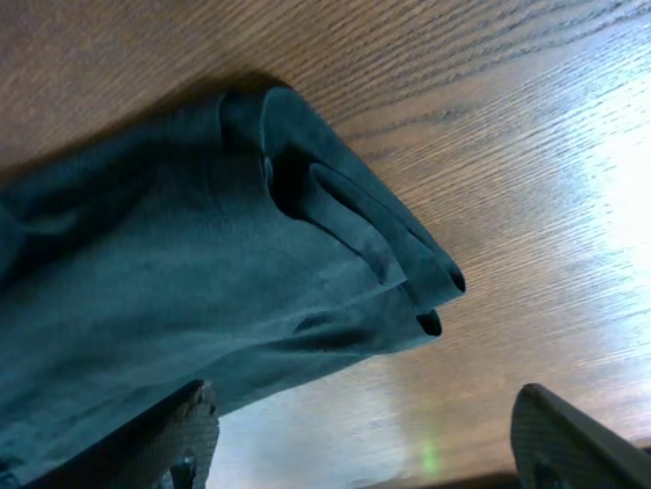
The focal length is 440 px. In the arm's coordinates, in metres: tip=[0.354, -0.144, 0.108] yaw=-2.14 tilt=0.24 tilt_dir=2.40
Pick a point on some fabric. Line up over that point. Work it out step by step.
Fabric: pixel (209, 253)
Spot straight below the gripper: (376, 156)
Error right in the picture ≈ -0.069 m
Error up in the picture ≈ -0.032 m
Picture right, in the arm's axes = (cos(yaw), sin(yaw)) = (cos(-2.14), sin(-2.14)) = (-0.539, -0.842)
Picture up, in the arm's axes = (-sin(yaw), cos(yaw)) = (0.842, -0.539)
Move = error right × picture right + error up × picture up = -0.069 × (-0.539, -0.842) + (-0.032) × (0.842, -0.539) = (0.010, 0.075) m
Goal = tip + move = (0.354, -0.144) + (0.010, 0.075) = (0.364, -0.069) m
Length of the move = √(0.010² + 0.075²) = 0.076 m
Lined up before moving (within 0.02 m)? 0.076 ≥ 0.02, so no
